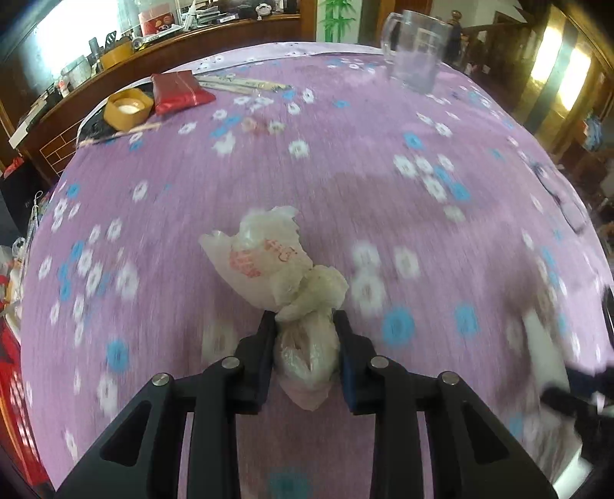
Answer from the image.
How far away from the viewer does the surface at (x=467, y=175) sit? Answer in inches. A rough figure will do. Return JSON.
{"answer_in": 8}

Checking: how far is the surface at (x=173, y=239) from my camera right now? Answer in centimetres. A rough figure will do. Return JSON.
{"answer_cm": 15}

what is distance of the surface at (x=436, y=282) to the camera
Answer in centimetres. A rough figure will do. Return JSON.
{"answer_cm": 14}

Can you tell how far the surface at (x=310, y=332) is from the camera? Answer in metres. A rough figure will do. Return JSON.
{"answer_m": 0.09}

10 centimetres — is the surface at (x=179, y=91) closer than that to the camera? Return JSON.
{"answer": false}

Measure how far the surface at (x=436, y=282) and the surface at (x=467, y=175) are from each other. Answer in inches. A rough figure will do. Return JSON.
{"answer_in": 6}

